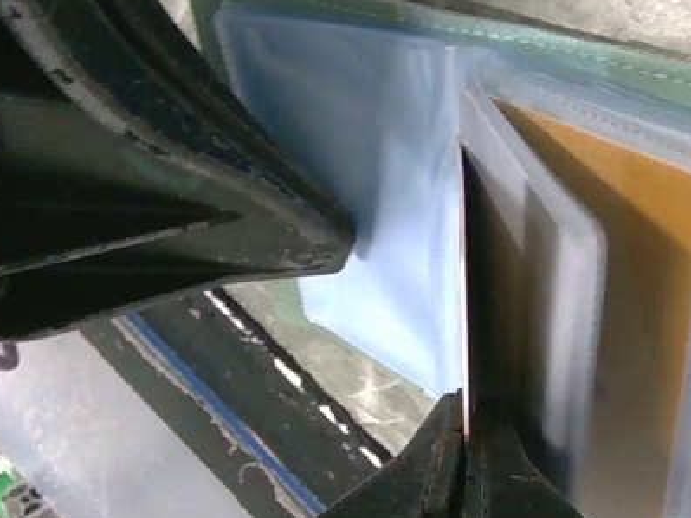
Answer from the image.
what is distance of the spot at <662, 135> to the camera Approximately 11.4 centimetres
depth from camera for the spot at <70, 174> Approximately 15.0 centimetres
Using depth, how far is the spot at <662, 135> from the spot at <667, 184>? Approximately 0.8 centimetres
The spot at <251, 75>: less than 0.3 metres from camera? Yes
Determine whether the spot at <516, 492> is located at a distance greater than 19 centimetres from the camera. No
